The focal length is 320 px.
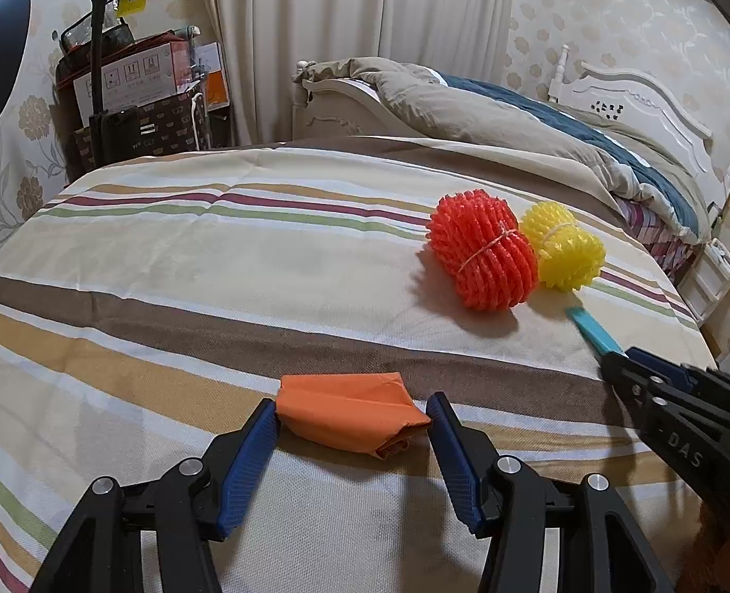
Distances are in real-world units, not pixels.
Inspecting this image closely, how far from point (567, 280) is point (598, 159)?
17.32 inches

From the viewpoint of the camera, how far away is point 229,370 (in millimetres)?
134

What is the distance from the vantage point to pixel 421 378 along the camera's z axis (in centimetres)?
14.2

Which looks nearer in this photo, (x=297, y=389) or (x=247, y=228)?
(x=297, y=389)

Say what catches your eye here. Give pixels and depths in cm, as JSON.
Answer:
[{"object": "soft orange paper wad", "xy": [348, 409], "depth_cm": 10.9}]

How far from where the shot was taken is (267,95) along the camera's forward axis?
151.8 cm

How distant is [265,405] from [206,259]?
0.120m

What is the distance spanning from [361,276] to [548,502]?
0.151 m

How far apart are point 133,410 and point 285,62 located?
1914 millimetres

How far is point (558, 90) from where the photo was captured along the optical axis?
6.055 feet

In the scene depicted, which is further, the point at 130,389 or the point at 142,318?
the point at 142,318

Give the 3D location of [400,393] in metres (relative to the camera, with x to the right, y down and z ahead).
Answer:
(0.014, 0.036, 0.118)

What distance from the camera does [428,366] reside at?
0.483ft

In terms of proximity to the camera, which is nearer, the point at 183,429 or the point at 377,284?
the point at 183,429

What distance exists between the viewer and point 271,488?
100 millimetres

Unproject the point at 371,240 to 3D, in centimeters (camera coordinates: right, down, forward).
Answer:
(0.5, -3.7, 21.5)

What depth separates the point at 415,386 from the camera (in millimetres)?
139

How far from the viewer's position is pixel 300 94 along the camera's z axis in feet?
4.499
